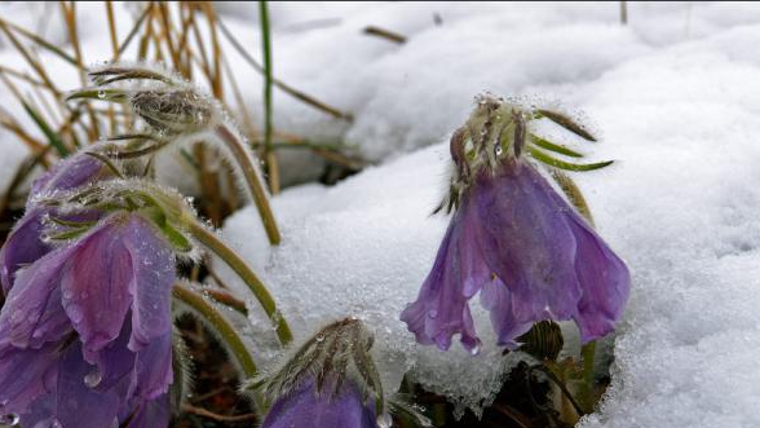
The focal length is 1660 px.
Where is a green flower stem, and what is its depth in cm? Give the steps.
Pixel: (244, 277)
Endpoints: (194, 219), (294, 339)
Apparent size = sqrt((294 - 194)^2 + (339 - 219)^2) = 156 px
Real size ≈ 3.5 cm
Distance = focal length * real size / apparent size = 1660 * 3.5 / 156 = 37.2 cm
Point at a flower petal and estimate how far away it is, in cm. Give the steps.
Pixel: (149, 279)
Endpoints: (141, 216), (153, 339)
Apparent size = sqrt((153 - 141)^2 + (339 - 216)^2) = 124 px
Real size ≈ 2.5 cm
Distance = focal length * real size / apparent size = 1660 * 2.5 / 124 = 33.5 cm
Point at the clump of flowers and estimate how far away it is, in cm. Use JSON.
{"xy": [98, 305], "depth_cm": 32.9}
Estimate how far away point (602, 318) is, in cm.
33.5
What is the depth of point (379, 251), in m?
0.40
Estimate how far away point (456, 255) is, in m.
0.33
